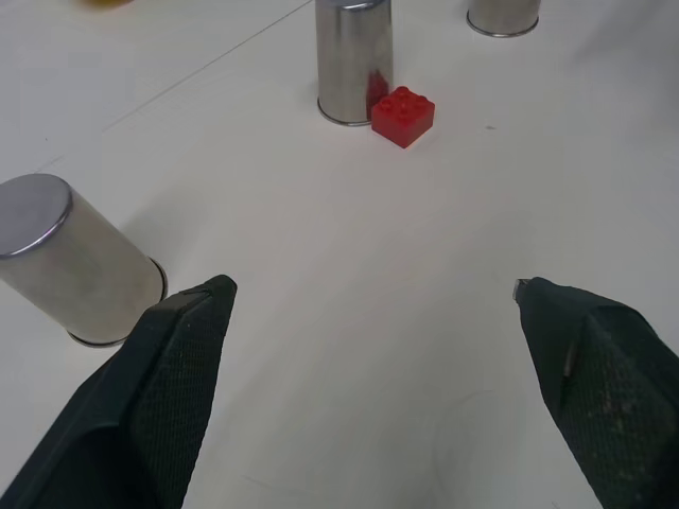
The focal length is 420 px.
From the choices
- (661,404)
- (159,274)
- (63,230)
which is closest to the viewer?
(661,404)

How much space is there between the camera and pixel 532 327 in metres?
0.092

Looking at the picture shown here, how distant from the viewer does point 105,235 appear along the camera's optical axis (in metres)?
0.202

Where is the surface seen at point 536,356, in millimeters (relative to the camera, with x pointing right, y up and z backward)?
(43, -22, -90)

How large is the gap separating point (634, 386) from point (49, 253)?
0.672ft

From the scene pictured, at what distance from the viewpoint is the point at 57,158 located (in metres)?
0.311

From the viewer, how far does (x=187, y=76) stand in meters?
0.350

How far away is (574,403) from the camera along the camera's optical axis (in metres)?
0.076

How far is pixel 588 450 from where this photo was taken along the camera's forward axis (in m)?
0.072

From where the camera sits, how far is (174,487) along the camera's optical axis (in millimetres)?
67

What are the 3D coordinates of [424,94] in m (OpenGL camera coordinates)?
(0.063, 0.119, -0.308)

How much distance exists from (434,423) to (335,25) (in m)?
0.228

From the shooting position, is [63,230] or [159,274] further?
[159,274]

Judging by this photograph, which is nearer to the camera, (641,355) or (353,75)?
(641,355)

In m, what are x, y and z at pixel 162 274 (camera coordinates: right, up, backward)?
(-0.107, -0.011, -0.253)

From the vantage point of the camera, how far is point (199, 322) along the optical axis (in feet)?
0.260

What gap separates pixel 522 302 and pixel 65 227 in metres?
0.183

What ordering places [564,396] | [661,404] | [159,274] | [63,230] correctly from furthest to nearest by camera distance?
[159,274]
[63,230]
[564,396]
[661,404]

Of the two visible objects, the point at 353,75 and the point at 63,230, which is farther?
the point at 353,75

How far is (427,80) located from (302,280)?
0.189 m

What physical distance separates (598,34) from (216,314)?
38.5 centimetres

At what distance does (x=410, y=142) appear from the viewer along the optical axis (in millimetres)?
283

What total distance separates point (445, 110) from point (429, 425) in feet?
0.703
